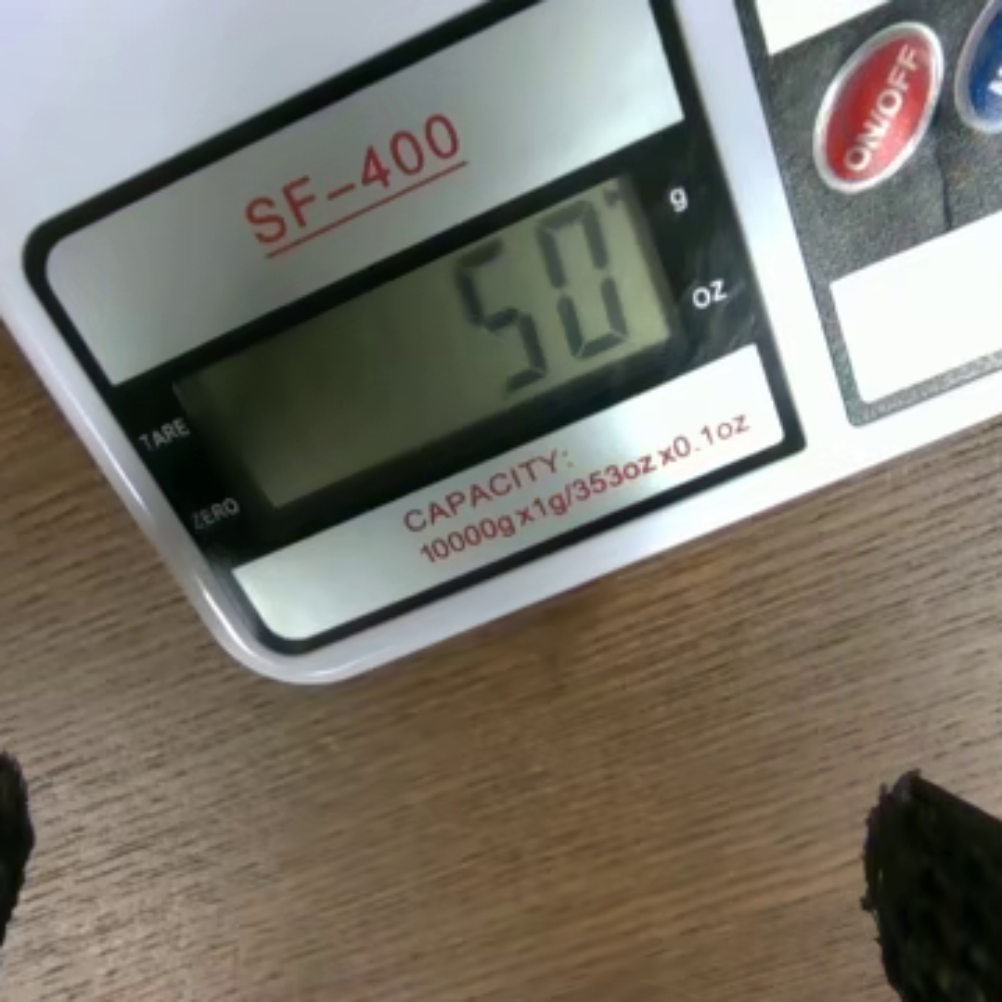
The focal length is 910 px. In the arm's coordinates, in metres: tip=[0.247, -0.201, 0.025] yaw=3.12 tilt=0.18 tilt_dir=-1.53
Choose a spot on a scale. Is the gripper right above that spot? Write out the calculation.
Scale: at (482, 282)
Where the gripper would land: (460, 671)
Offset right in the picture ≈ 0.002 m
Offset up in the picture ≈ 0.055 m
Picture right, in the arm's axes = (cos(yaw), sin(yaw)) = (cos(3.12), sin(3.12)) = (-1.000, 0.022)
Picture up, in the arm's axes = (-sin(yaw), cos(yaw)) = (-0.022, -1.000)
Move = offset right * picture right + offset up * picture up = 0.002 * (-1.000, 0.022) + 0.055 * (-0.022, -1.000) = (-0.003, -0.055) m
Goal = tip + move = (0.247, -0.201) + (-0.003, -0.055) = (0.244, -0.256) m
Length of the move = sqrt((-0.003)^2 + (-0.055)^2) = 0.055 m
Lined up (within 0.02 m)? 0.055 >= 0.02, so no
